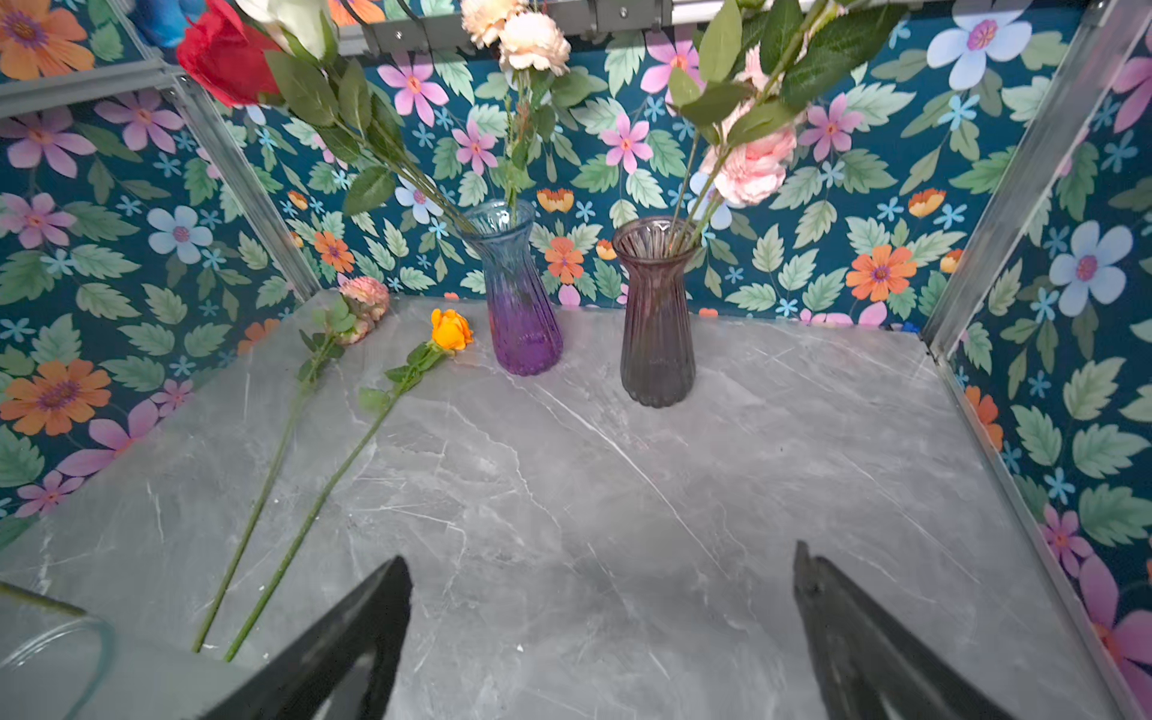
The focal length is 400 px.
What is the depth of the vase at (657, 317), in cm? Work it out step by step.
Physical span ≈ 22.6 cm
Edges: (652, 217), (663, 406)
Apparent span = √((663 − 652)² + (406 − 217)²) = 189 px
Depth = focal length × physical span ÷ apparent span = 400 × 22.6 ÷ 189 = 47.8 cm
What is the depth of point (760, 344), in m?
0.618
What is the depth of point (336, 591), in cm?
41.3
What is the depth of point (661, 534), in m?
0.424
